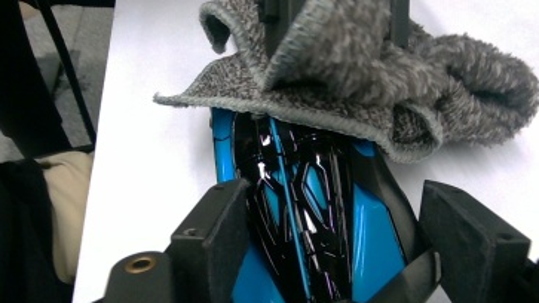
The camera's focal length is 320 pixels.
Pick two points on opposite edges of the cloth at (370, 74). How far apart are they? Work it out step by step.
True size ≈ 15.4 cm
Edges: (208, 35), (534, 115)
Size in pixels = √((534 − 208)² + (115 − 35)²) = 336 px
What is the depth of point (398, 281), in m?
0.08
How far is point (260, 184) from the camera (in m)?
0.10
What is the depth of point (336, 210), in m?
0.09
